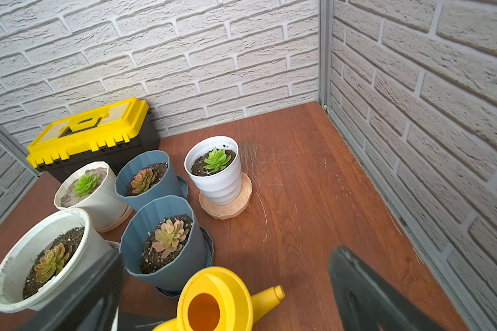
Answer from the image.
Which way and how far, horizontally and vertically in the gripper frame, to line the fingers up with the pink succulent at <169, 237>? Left: 10.9cm / down: 23.3cm
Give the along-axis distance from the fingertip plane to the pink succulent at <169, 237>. Approx. 20.9cm
